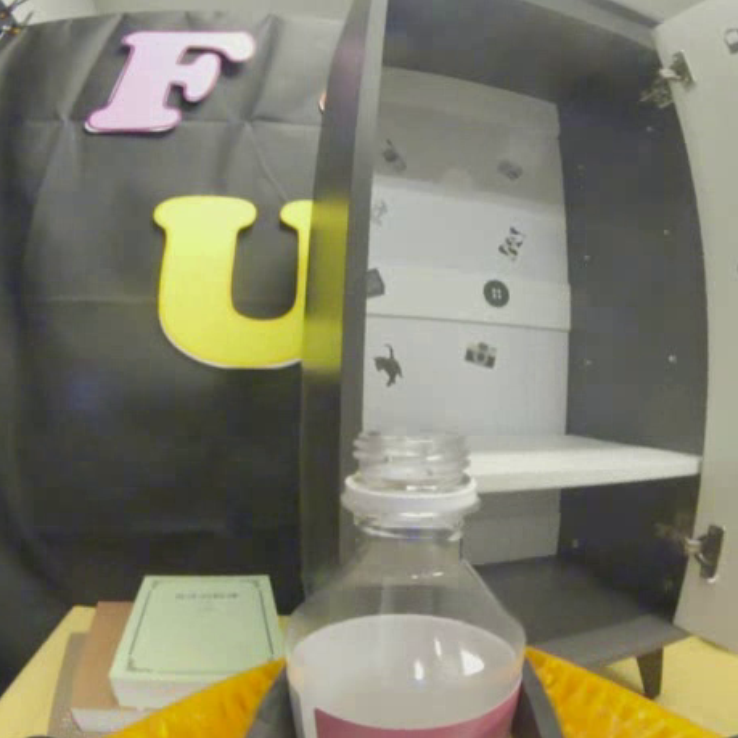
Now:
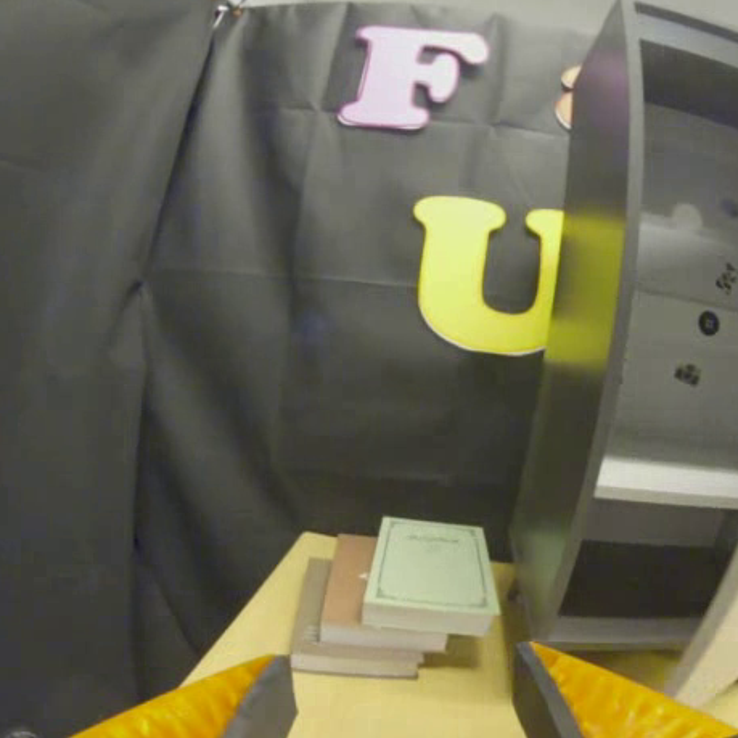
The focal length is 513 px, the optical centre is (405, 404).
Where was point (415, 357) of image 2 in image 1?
[158, 384]
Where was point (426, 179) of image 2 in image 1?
[172, 181]
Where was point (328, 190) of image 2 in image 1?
[64, 202]
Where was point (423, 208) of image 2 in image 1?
[164, 210]
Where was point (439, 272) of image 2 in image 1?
[182, 280]
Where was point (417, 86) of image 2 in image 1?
[172, 86]
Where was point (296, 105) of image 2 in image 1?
[44, 116]
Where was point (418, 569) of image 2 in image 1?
[185, 634]
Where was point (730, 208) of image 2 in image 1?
[508, 170]
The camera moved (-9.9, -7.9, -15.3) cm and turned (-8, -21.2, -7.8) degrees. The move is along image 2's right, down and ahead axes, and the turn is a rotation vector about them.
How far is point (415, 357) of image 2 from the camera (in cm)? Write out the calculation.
In image 1: (158, 384)
Lens distortion: too large to triangulate
Depth ≈ 92.4 cm
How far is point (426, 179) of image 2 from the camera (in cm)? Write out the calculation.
In image 1: (172, 181)
Lens distortion: too large to triangulate
Depth ≈ 90.0 cm
